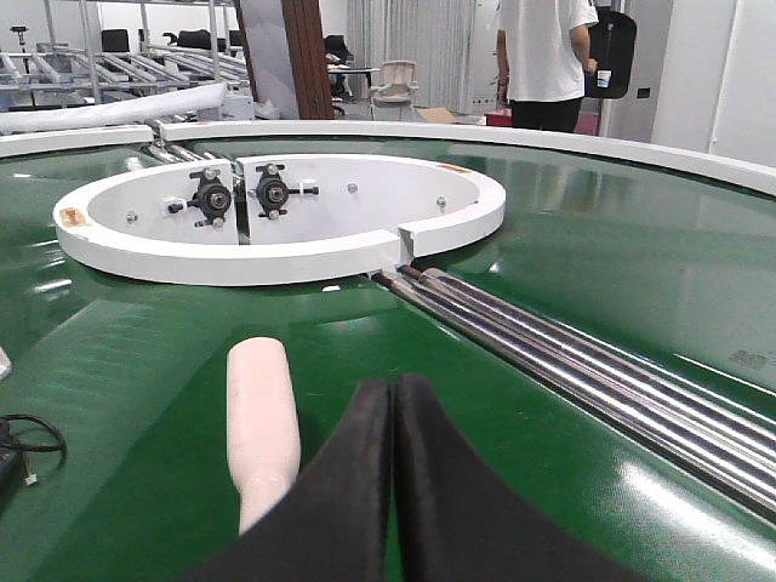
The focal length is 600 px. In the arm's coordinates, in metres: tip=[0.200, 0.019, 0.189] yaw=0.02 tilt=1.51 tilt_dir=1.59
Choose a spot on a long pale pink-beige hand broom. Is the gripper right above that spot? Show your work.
Long pale pink-beige hand broom: pixel (263, 424)
Going straight down, the gripper lands at: (391, 419)
Error right in the image ≈ -0.059 m
Error up in the image ≈ 0.160 m
Image right, in the arm's axes = (cos(yaw), sin(yaw)) = (cos(0.02), sin(0.02)) = (1.000, 0.020)
Image up, in the arm's axes = (-sin(yaw), cos(yaw)) = (-0.020, 1.000)
Move = error right * image right + error up * image up = -0.059 * (1.000, 0.020) + 0.160 * (-0.020, 1.000) = (-0.062, 0.159) m
New position = tip + move = (0.200, 0.019) + (-0.062, 0.159) = (0.138, 0.178) m
Length of the move = sqrt((-0.062)^2 + 0.159^2) = 0.171 m
Lined up (within 0.02 m)? 0.171 >= 0.02, so no
